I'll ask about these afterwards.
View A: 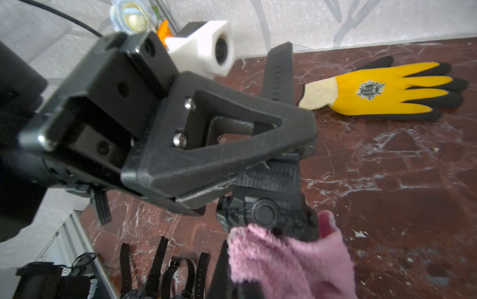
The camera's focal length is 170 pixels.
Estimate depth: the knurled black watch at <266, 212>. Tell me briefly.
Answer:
About 72 millimeters.
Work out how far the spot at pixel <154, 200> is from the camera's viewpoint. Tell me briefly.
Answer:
Roughly 91 millimeters from the viewpoint.
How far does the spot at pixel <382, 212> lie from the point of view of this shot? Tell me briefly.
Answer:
The camera is 240 millimeters from the spot at pixel <382, 212>.
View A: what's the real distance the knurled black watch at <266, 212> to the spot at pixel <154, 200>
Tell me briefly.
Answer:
Looks like 60 millimeters.
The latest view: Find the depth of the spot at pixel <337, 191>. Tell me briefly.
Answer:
Looks like 276 millimeters.
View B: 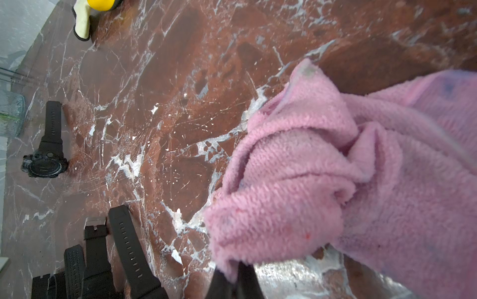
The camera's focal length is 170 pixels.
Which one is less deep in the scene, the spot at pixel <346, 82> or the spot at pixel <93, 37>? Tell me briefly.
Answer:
That's the spot at pixel <346, 82>.
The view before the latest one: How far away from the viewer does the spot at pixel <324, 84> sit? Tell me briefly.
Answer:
I'd estimate 361 millimeters.
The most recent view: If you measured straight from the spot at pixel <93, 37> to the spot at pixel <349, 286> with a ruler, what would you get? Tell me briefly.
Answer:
About 477 millimeters, straight-line.
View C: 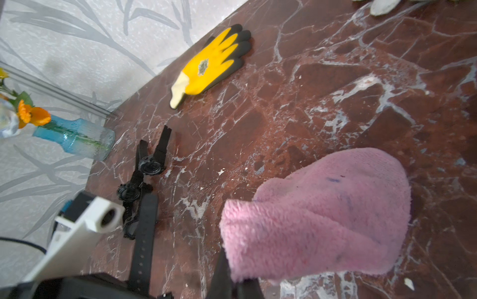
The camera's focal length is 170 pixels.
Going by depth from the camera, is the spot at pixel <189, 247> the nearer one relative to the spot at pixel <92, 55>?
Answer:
Yep
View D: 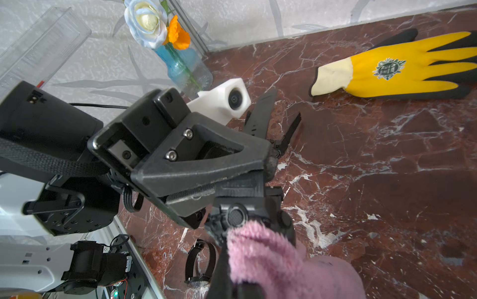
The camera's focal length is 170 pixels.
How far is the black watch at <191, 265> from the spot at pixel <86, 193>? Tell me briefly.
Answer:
About 249 millimeters, straight-line.
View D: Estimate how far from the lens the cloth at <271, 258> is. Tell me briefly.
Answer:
About 73 millimeters.
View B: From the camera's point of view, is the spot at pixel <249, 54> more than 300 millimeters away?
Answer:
Nope
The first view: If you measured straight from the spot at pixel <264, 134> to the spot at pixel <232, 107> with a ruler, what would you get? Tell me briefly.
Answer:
I'd say 27 millimeters.
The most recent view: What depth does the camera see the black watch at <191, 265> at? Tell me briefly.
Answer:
Approximately 340 millimeters.
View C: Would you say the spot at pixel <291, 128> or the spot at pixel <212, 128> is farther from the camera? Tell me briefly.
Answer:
The spot at pixel <212, 128>, by depth.
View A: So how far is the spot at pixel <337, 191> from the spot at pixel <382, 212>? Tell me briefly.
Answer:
Roughly 60 millimeters.
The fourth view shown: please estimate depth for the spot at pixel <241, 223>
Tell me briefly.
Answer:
That's 83 millimeters.
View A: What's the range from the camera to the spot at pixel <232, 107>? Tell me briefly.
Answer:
Close to 93 millimeters.
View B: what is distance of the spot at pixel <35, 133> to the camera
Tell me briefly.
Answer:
422 millimeters.
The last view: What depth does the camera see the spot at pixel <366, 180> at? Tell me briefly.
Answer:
That's 264 millimeters.
